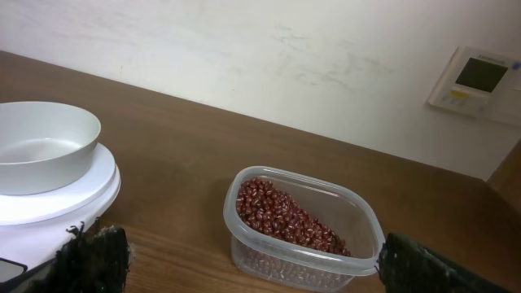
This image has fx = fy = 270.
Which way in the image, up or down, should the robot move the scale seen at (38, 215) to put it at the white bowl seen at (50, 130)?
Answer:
up
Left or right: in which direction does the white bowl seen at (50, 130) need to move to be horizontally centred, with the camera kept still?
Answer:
right
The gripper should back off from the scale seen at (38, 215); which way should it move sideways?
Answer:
right
